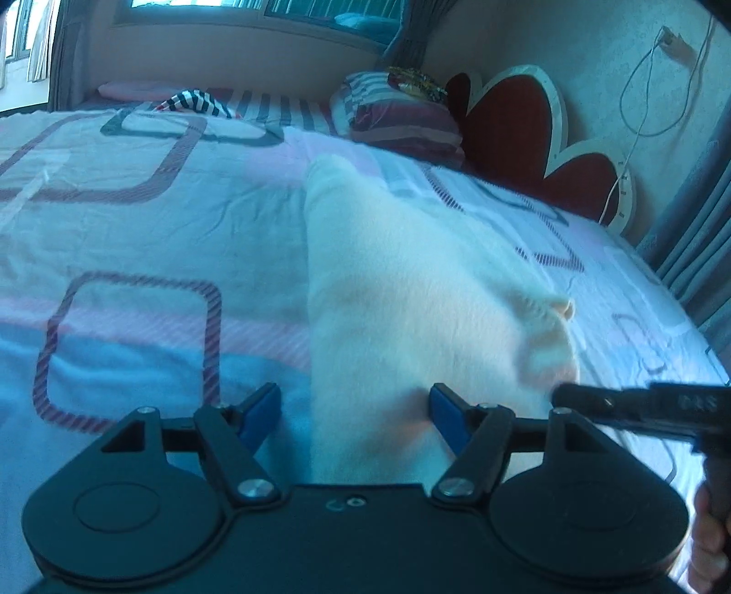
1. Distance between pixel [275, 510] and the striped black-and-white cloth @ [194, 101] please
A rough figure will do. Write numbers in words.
ninety-eight centimetres
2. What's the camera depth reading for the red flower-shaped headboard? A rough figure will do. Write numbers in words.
one hundred nineteen centimetres
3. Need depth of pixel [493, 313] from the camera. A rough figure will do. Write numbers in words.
twenty centimetres
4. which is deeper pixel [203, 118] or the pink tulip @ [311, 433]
pink tulip not found
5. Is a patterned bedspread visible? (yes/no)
yes
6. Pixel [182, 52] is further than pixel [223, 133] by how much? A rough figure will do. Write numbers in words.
eighty-seven centimetres
